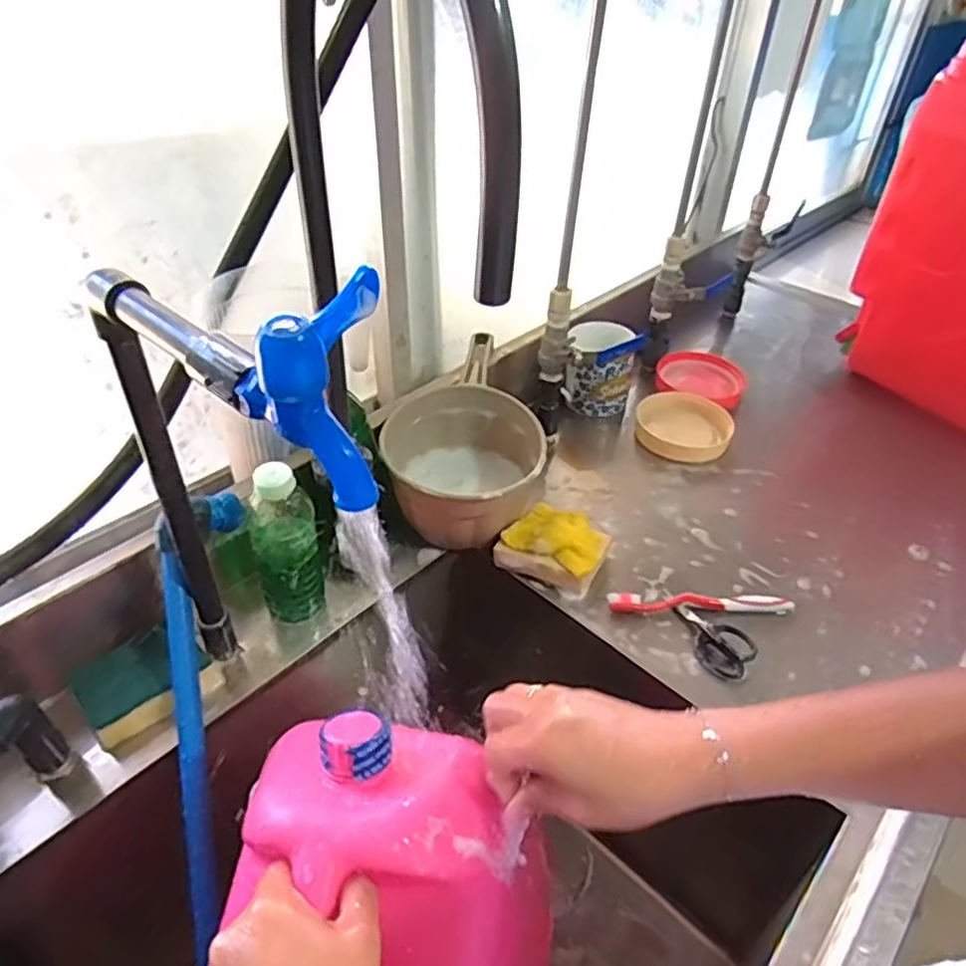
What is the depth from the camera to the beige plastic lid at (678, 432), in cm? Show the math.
Edge pixels: (634, 427), (735, 427)
Physical size across the view ~ 13.0 cm
Apparent size = 735 - 634 = 101 px
Focal length ~ 690 px
Distance = focal length * physical size / apparent size = 690 * 13.0 / 101 = 88.8 cm
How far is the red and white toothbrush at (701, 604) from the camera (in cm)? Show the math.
Edge pixels: (607, 603), (794, 603)
Physical size across the view ~ 18.7 cm
Apparent size = 794 - 607 = 187 px
Distance = focal length * physical size / apparent size = 690 * 18.7 / 187 = 69.0 cm
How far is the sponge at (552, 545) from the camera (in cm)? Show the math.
Edge pixels: (503, 530), (598, 571)
Physical size across the view ~ 10.7 cm
Apparent size = sqrt((598 - 503)**2 + (571 - 530)**2) = 103 px
Distance = focal length * physical size / apparent size = 690 * 10.7 / 103 = 71.7 cm
